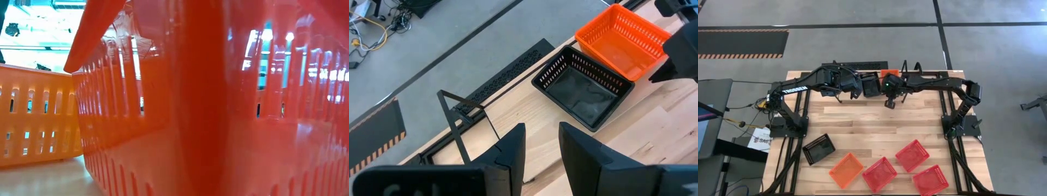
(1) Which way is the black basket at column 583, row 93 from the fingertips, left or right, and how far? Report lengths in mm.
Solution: 116 to the right
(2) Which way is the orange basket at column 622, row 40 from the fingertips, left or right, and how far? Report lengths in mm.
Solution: 215 to the right
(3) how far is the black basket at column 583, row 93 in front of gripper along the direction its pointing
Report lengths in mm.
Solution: 270
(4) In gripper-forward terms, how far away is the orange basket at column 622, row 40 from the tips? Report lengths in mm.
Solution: 335
